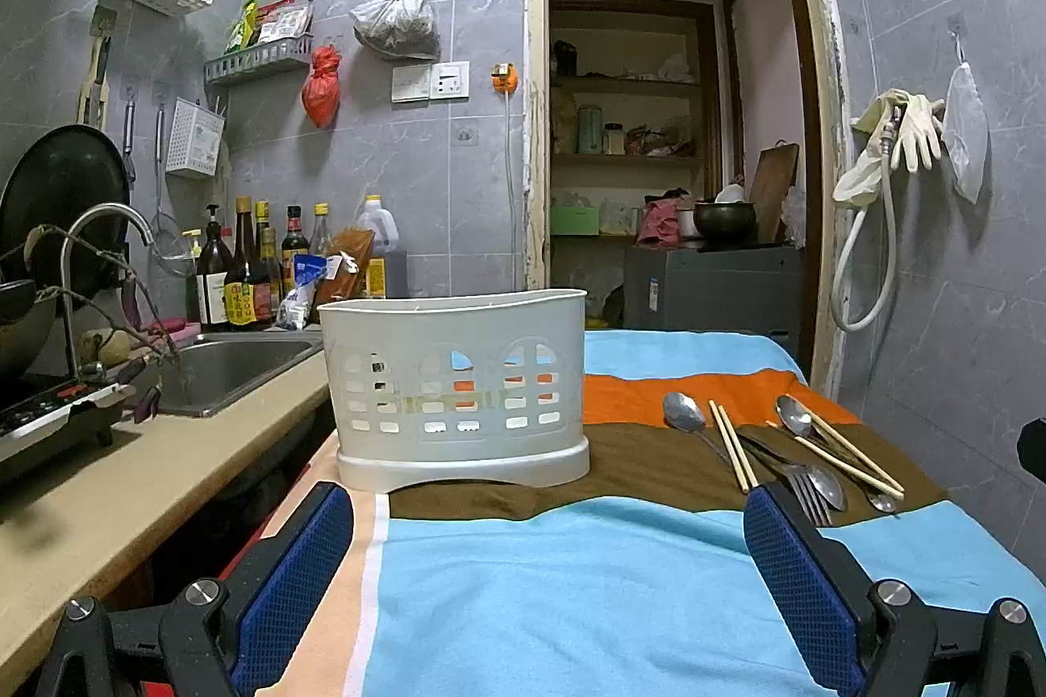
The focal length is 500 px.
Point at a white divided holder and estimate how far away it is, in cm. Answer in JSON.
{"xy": [443, 389], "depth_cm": 31.5}
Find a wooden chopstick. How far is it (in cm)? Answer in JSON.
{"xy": [739, 473], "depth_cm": 32.4}
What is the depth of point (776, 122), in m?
1.56
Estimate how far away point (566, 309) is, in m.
0.33
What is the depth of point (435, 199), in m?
1.00
